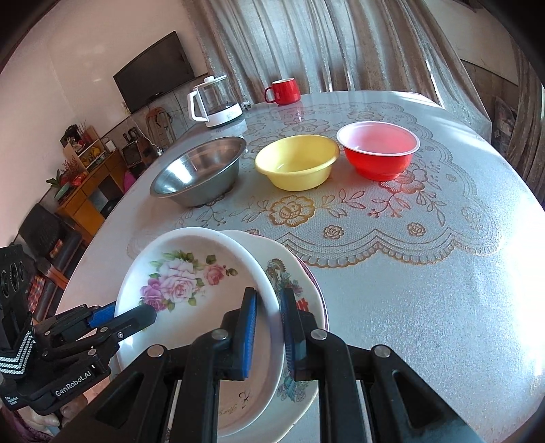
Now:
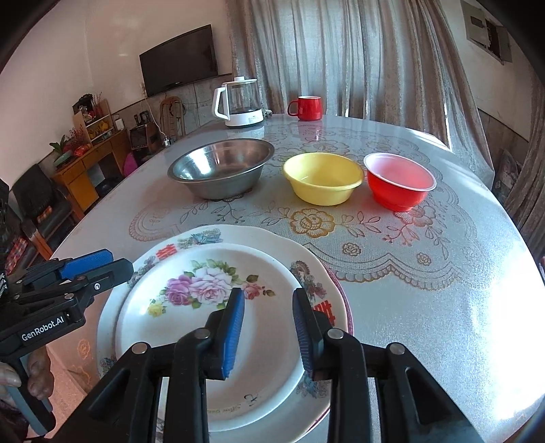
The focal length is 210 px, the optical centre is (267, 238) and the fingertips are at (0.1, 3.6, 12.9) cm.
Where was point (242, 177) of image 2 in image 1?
[218, 178]
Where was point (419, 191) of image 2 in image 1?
[402, 156]
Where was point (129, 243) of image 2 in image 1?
[128, 264]
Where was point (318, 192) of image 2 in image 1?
[295, 178]
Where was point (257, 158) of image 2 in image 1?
[232, 156]
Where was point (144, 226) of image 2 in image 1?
[139, 244]
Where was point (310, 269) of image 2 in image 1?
[286, 266]
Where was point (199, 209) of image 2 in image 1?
[185, 218]
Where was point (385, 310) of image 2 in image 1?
[374, 294]
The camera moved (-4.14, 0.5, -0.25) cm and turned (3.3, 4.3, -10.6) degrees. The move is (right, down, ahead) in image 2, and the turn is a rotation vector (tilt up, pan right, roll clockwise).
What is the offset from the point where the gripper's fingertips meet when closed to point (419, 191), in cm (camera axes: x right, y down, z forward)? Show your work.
Match in image 1: (402, 156)
Lens distortion: too large to triangulate
Estimated depth ~ 21.0 cm
Right of the camera ~ 19.2 cm
Down from the camera ~ -5.9 cm
From the fingertips = (right, down, depth) - fingertips = (19.2, -5.9, 21.0) - (0.1, 3.6, 12.9) = (19.1, -9.5, 8.1) cm
Would closing now pinch that exact spot? no
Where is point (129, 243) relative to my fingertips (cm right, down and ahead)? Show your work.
Match in image 1: (128, 264)
Lens distortion: too large to triangulate
Estimated depth ~ 26.2 cm
Right of the camera ~ -20.5 cm
Down from the camera ~ 0.8 cm
From the fingertips = (right, down, depth) - fingertips = (-20.5, 0.8, 26.2) - (0.1, 3.6, 12.9) = (-20.6, -2.8, 13.3) cm
Would closing now pinch that exact spot? no
